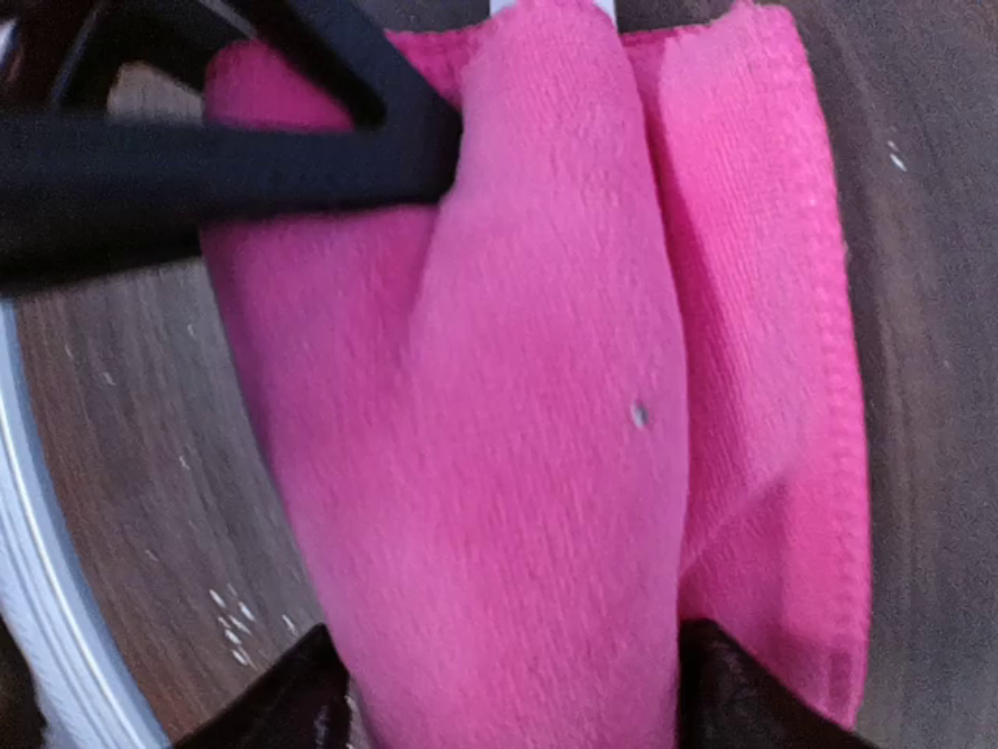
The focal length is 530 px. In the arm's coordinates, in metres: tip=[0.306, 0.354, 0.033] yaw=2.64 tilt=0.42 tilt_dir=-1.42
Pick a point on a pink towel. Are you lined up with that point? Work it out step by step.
Pink towel: at (555, 404)
Going straight down, the gripper lands at: (538, 606)
Gap right in the image ≈ 0.012 m
Gap up in the image ≈ 0.053 m
Image right, in the arm's axes = (cos(yaw), sin(yaw)) = (cos(2.64), sin(2.64)) = (-0.877, 0.481)
Image up, in the arm's axes = (-sin(yaw), cos(yaw)) = (-0.481, -0.877)
Move = gap right × image right + gap up × image up = 0.012 × (-0.877, 0.481) + 0.053 × (-0.481, -0.877) = (-0.036, -0.041) m
Target = tip + move = (0.306, 0.354) + (-0.036, -0.041) = (0.270, 0.313) m
Length of the move = √((-0.036)² + (-0.041)²) = 0.055 m
Lined up (within 0.02 m)? 0.055 ≥ 0.02, so no
